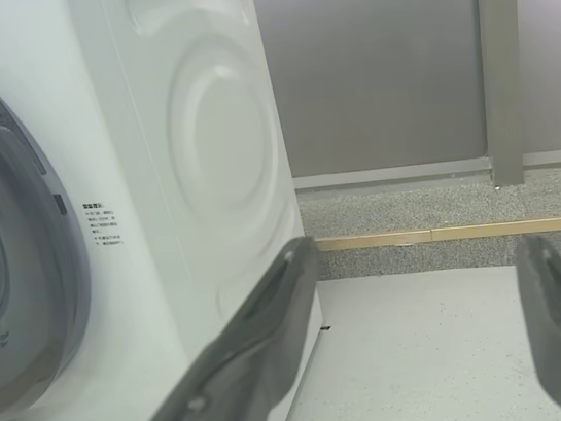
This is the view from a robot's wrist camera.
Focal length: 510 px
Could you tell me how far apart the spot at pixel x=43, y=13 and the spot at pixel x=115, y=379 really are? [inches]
15.9 inches
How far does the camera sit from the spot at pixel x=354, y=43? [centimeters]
132.1 centimeters
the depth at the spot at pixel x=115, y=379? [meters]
0.662 meters
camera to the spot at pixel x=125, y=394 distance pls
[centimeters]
66.9 centimeters
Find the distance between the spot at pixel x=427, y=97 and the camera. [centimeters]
132.6 centimeters
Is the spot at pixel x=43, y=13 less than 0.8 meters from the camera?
Yes
